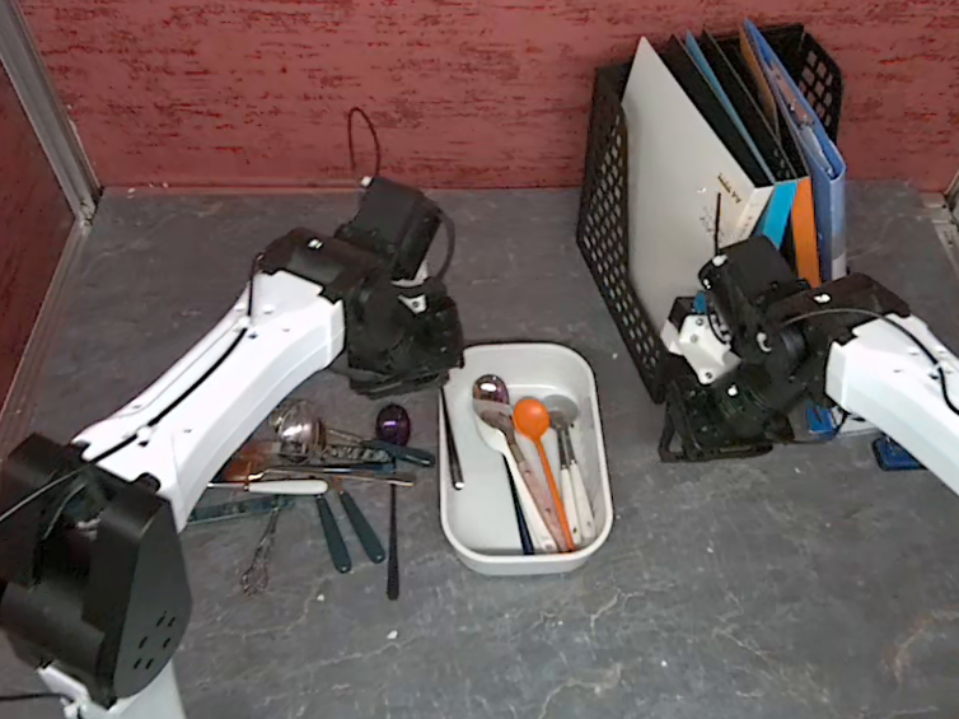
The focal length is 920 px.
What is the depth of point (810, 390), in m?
0.632
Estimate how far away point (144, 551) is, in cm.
45.1
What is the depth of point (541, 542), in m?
0.916
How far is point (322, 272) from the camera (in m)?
0.610
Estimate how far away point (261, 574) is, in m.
0.901
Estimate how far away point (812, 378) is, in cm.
62.8
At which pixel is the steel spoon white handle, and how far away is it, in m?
(561, 409), 1.010 m
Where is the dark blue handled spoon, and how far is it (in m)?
(490, 391), 1.014 m
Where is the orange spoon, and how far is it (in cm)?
(531, 416), 99.6 cm
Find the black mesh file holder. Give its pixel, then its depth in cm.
(817, 57), 101.7 cm
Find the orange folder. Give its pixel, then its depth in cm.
(805, 211), 87.4 cm
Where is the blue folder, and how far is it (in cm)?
(829, 171), 84.6 cm
